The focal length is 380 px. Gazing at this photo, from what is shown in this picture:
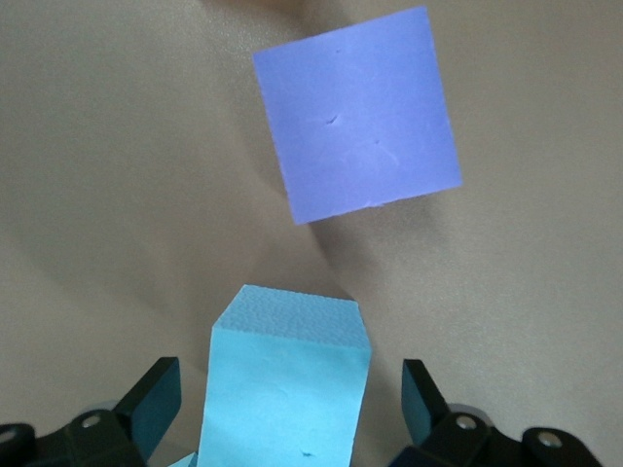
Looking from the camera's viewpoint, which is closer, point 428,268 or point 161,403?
point 161,403

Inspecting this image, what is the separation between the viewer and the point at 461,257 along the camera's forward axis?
0.636ft

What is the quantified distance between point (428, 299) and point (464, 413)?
9.2cm

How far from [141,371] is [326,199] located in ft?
0.492

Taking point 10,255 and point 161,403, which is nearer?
point 161,403

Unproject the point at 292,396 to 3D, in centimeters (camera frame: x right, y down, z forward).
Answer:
(-0.8, 6.0, 14.3)

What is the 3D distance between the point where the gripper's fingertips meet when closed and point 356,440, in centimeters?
7.4

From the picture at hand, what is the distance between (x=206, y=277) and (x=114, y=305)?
52 millimetres

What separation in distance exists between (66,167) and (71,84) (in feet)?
0.134

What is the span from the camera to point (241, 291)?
0.185 metres

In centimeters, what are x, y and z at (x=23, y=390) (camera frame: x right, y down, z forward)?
(-16.0, 8.5, 20.7)

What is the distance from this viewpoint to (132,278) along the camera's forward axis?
197mm

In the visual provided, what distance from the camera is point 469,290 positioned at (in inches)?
7.72

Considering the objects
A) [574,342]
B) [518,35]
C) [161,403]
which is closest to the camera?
[161,403]

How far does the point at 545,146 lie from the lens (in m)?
0.186

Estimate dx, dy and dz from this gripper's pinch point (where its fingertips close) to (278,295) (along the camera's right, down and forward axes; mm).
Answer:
(-7, -34, 23)

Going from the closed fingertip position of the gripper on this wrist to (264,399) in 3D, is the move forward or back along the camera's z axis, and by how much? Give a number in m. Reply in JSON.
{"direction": "back", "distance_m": 0.021}

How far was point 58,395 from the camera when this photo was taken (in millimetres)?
207

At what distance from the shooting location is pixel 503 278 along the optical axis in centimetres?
19.5

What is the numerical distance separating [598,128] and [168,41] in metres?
0.214

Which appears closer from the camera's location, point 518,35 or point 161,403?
point 161,403

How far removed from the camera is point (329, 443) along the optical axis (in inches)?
5.73

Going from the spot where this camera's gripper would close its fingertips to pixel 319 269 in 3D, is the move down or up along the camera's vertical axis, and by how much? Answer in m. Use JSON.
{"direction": "up", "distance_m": 0.046}

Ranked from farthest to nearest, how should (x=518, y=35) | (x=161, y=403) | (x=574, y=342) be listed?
(x=574, y=342) > (x=518, y=35) > (x=161, y=403)

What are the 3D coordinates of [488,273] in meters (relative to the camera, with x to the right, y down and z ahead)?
(0.090, 0.019, 0.195)

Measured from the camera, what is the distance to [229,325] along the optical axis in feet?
0.470

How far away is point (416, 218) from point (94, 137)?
0.545 feet
